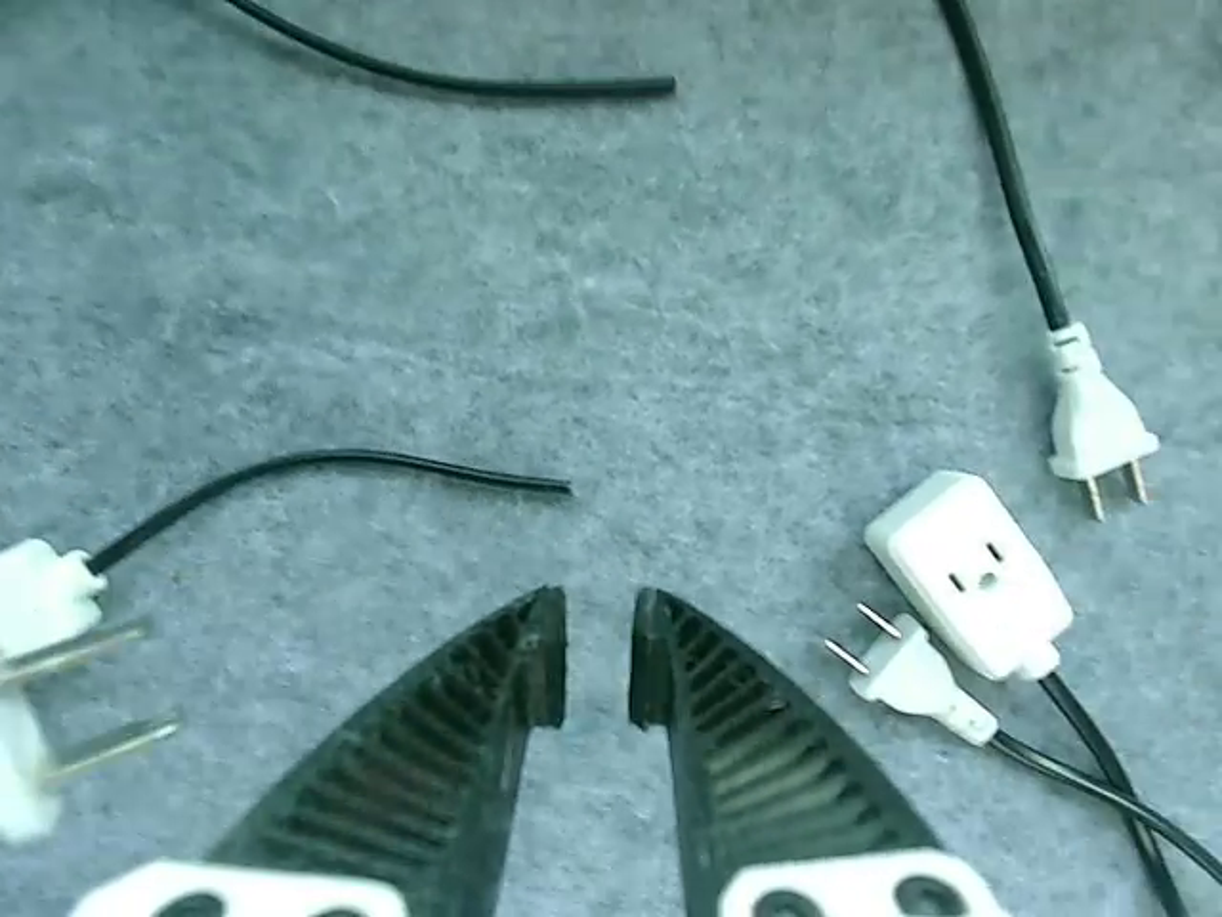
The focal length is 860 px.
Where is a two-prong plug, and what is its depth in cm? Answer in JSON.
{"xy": [902, 673], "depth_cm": 22.2}
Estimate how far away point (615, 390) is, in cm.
22.8
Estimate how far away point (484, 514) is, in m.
0.226
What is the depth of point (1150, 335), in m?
0.234
